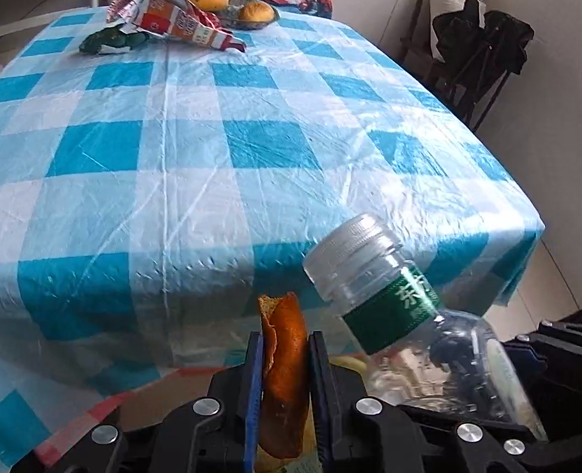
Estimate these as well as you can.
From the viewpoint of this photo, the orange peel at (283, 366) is 105 mm away.
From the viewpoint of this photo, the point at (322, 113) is 252 mm away.
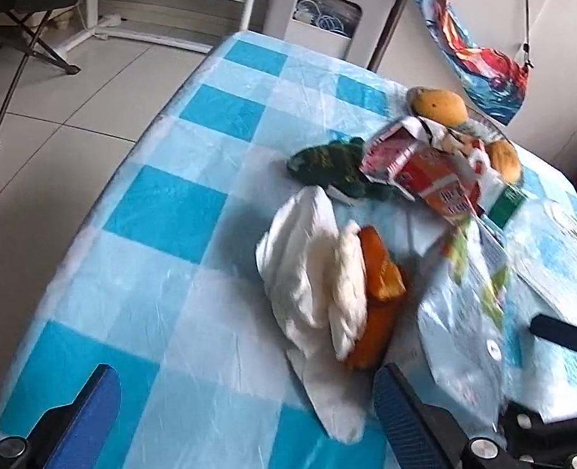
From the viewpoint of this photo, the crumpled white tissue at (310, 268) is 173 mm away.
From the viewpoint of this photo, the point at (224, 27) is 1323 mm away.
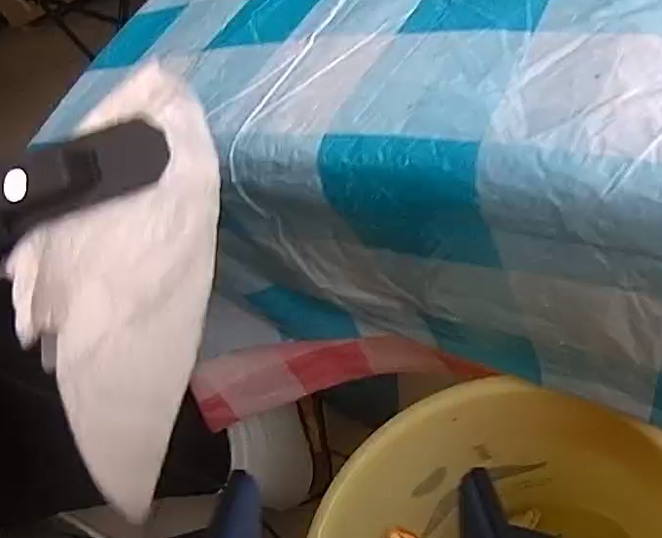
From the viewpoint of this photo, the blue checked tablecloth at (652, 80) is 146 mm away.
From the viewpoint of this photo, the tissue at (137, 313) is 122 mm away.
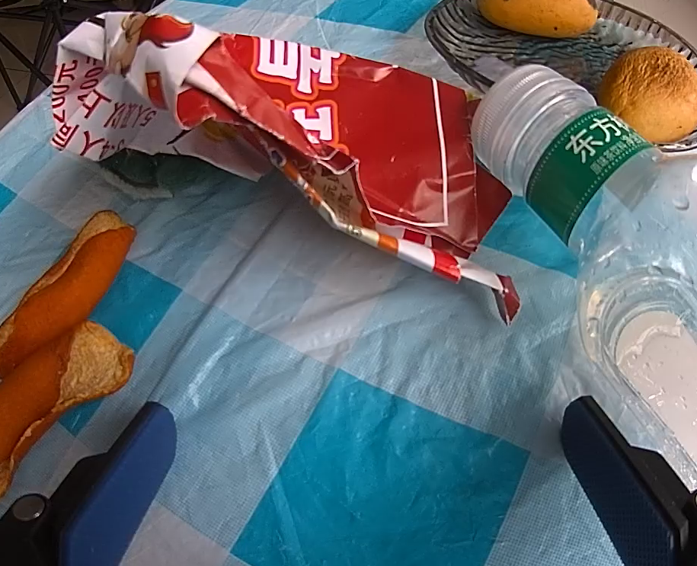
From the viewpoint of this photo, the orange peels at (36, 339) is 113 mm away.
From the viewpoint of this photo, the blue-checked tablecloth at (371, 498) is 103 mm away.
